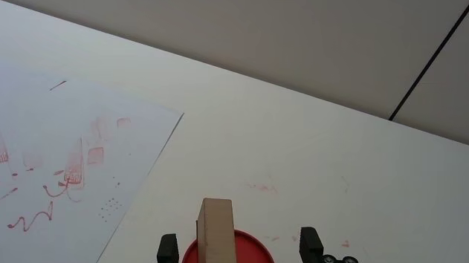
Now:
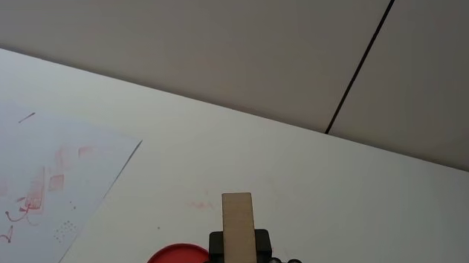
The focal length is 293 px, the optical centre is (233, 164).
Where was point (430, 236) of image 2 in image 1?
out of view
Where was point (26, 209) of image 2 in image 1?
[65, 184]
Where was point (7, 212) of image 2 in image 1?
[44, 187]
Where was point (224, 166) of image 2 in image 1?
[285, 151]
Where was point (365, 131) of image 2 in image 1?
[433, 123]
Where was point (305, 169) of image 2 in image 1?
[375, 160]
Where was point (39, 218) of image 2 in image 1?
[83, 194]
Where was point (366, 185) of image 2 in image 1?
[444, 183]
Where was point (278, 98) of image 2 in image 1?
[338, 81]
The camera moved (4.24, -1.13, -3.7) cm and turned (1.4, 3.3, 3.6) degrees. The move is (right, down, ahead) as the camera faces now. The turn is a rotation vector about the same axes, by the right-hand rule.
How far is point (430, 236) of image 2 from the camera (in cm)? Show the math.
Same point in image 1: out of view, so can't triangulate
Estimated depth ~ 32.5 cm
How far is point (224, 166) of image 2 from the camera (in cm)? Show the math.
Same point in image 1: (285, 151)
Lens distortion: small
Corrected for the turn = (285, 151) rotated by (-1.4, -3.3, -3.6) degrees = (267, 156)
Parallax in x = 267 - 224 = 43 px
Pixels from centre = 267 - 233 = 34 px
Depth = (focal length * move right - pixels from centre * move ahead) / parallax = (293 * 4.24 - 34 * (-3.7)) / 43 = (1242.32 - (-125.8)) / 43 = 1368.12 / 43 = 31.8 cm
